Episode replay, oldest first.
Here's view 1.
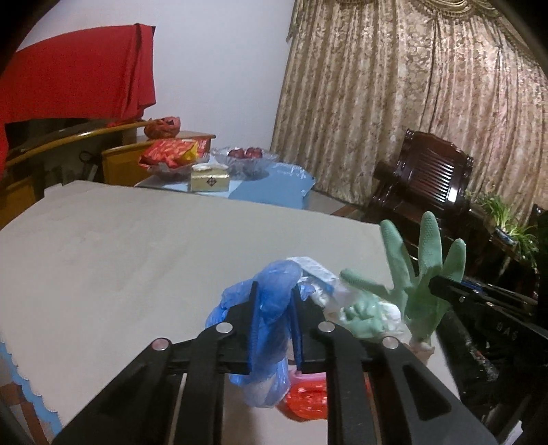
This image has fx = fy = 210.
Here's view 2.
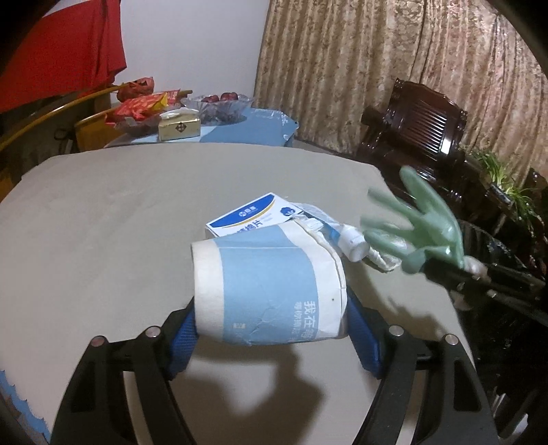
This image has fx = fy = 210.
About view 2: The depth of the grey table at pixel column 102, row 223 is 23.5 cm.
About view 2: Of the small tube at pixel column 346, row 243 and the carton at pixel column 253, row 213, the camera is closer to the small tube.
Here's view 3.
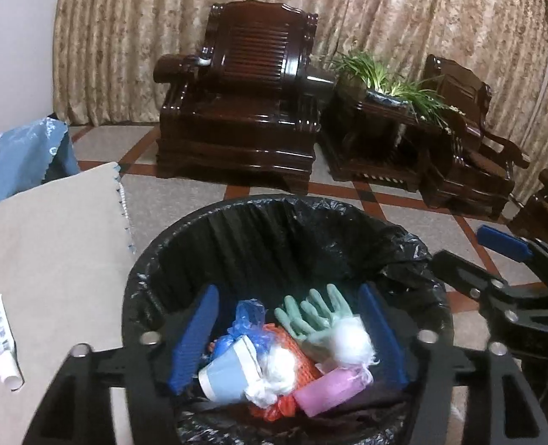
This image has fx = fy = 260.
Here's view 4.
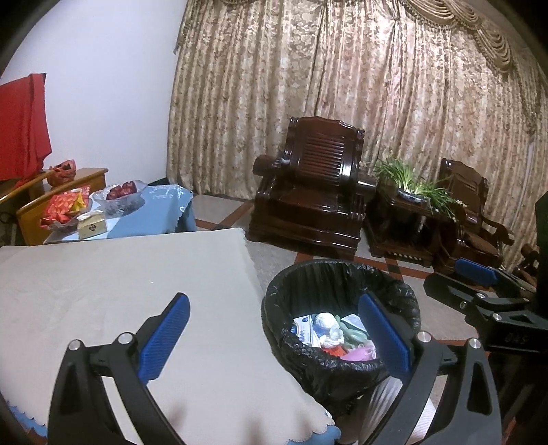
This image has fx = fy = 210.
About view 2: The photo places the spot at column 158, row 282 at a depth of 18.8 cm.
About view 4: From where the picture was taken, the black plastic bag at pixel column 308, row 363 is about 27.2 cm away.
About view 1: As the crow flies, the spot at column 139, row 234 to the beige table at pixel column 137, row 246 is 4.6 cm.
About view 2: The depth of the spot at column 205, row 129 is 56.8 cm.
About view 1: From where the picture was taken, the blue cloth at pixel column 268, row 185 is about 73.9 cm away.
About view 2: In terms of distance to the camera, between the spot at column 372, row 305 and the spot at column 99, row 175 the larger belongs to the spot at column 99, row 175.
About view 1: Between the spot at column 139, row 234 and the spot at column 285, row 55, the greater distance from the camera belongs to the spot at column 285, row 55.
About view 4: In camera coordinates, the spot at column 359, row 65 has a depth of 141.3 cm.
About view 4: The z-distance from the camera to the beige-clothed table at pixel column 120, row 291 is 37.6 cm.
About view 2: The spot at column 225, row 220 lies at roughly 22.3 cm from the camera.
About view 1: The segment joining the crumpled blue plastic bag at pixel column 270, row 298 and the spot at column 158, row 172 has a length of 64.1 cm.
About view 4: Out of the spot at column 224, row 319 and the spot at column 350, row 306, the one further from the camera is the spot at column 350, row 306.
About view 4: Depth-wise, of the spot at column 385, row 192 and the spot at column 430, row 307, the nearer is the spot at column 430, row 307.
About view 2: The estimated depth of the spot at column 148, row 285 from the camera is 18.2 cm.
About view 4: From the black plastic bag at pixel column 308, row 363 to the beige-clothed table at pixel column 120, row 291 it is 42.4 cm.
